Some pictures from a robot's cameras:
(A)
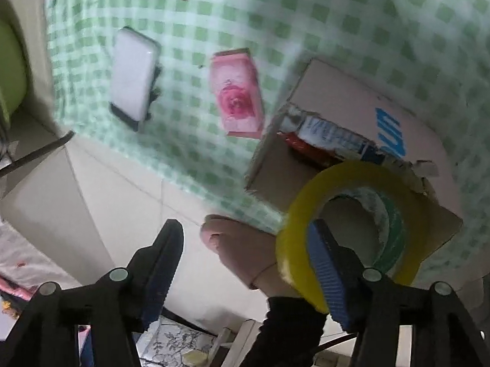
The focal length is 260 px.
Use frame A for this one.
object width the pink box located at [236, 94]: 1.8 inches
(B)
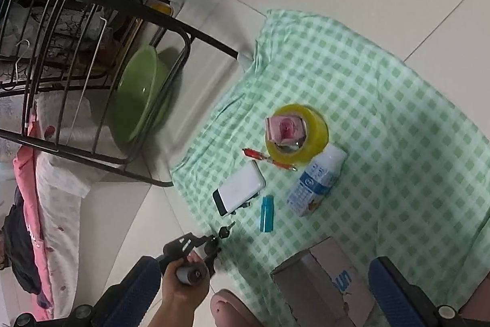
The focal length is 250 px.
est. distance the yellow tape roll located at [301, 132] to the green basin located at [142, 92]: 26.9 inches
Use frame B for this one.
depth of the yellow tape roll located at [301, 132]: 16.5 inches
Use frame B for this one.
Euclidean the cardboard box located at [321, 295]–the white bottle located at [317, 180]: 7.9 inches
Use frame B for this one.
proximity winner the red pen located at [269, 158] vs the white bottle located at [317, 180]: the white bottle
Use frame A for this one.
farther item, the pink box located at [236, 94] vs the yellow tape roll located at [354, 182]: the pink box
